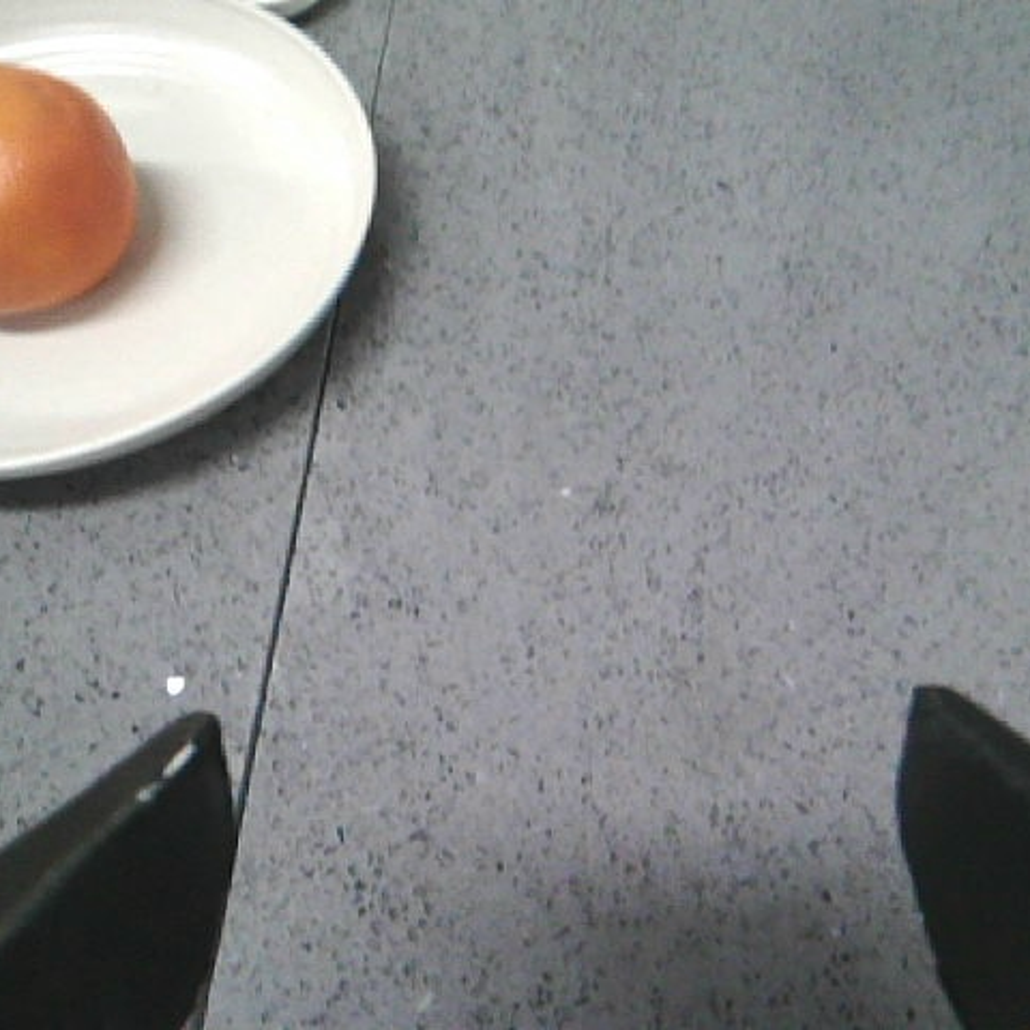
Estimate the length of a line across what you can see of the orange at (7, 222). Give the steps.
Physical size ≈ 6.8 cm
Opposite edges: (7, 65), (7, 314)
Apparent size = 314 − 65 = 249 px
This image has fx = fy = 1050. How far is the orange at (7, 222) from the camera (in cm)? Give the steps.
Distance = focal length × physical size / apparent size = 1050 × 6.8 / 249 = 28.7 cm
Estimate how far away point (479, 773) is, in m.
0.245
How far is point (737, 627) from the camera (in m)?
0.267
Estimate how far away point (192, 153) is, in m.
0.351
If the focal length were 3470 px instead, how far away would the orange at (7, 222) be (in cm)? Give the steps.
Distance = focal length × physical size / apparent size = 3470 × 6.8 / 249 = 94.8 cm
